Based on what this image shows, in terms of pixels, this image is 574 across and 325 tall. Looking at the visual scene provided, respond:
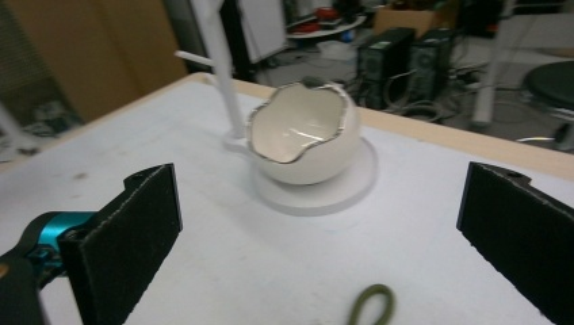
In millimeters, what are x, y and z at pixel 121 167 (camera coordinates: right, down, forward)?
(-275, 9, 487)

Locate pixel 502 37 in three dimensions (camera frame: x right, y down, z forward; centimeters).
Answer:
(107.1, -61.8, 144.6)

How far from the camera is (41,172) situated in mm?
519

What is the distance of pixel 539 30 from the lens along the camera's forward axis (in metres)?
1.474

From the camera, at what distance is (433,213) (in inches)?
12.22

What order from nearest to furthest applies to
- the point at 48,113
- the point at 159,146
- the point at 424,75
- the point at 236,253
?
the point at 236,253 < the point at 159,146 < the point at 424,75 < the point at 48,113

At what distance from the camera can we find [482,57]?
2144 millimetres

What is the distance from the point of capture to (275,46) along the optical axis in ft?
8.563

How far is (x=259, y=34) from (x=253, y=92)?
6.520ft

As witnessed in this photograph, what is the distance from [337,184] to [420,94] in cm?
157.5

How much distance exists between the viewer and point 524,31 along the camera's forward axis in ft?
4.854

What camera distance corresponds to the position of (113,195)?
43.1cm

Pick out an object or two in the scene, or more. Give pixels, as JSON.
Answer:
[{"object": "bowl", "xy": [303, 141]}]

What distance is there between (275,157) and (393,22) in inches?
96.27

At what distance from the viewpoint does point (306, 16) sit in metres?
2.940

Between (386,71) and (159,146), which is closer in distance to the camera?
(159,146)

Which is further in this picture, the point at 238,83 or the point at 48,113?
the point at 48,113

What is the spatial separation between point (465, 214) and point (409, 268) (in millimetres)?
204
